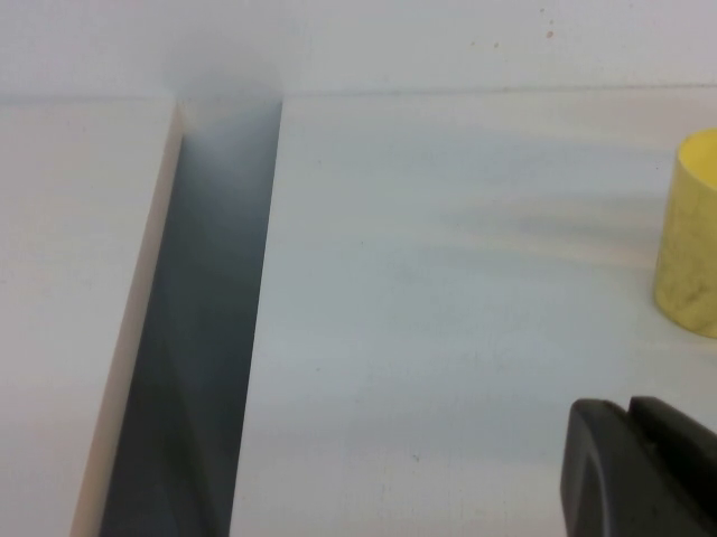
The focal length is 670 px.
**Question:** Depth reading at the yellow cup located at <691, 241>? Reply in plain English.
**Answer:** 31.3 cm or so.

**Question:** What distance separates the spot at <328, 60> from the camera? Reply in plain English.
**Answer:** Estimated at 57.7 cm.

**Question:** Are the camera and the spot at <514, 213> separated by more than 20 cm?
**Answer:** yes

